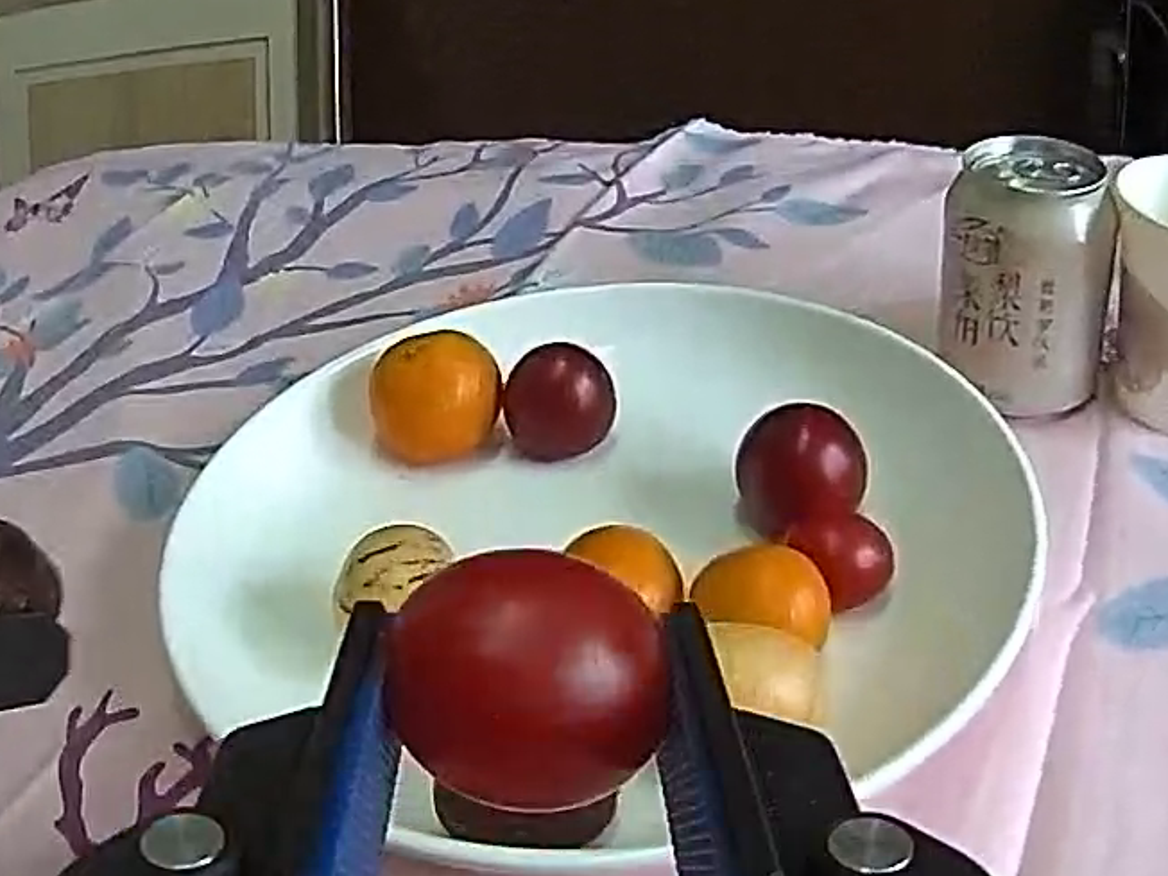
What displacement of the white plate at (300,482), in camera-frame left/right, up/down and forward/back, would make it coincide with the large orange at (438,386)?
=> 48mm right, 33mm up, 3mm back
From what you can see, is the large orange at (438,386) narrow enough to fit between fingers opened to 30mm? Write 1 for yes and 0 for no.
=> 0
